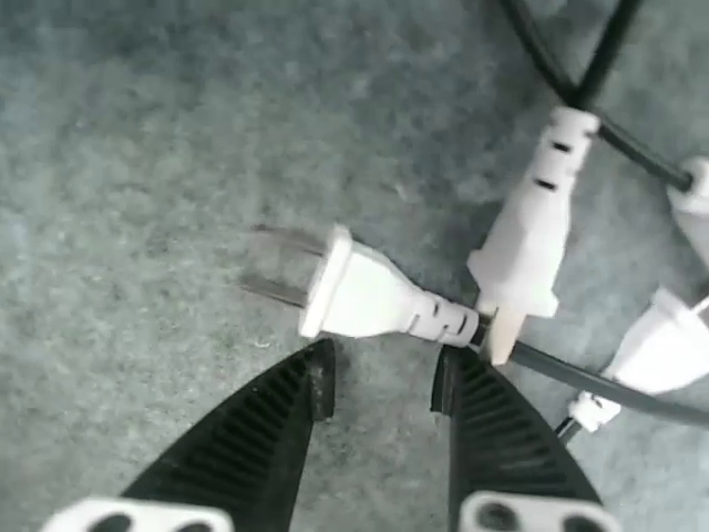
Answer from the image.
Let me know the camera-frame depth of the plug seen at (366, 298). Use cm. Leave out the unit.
10.7
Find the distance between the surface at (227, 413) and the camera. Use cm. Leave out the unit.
9.5
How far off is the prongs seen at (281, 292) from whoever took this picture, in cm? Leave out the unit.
11.3
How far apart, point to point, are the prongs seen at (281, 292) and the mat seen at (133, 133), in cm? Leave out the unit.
4.4
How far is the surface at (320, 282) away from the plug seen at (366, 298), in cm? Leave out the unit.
1.1
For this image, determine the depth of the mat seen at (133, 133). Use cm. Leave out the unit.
9.7
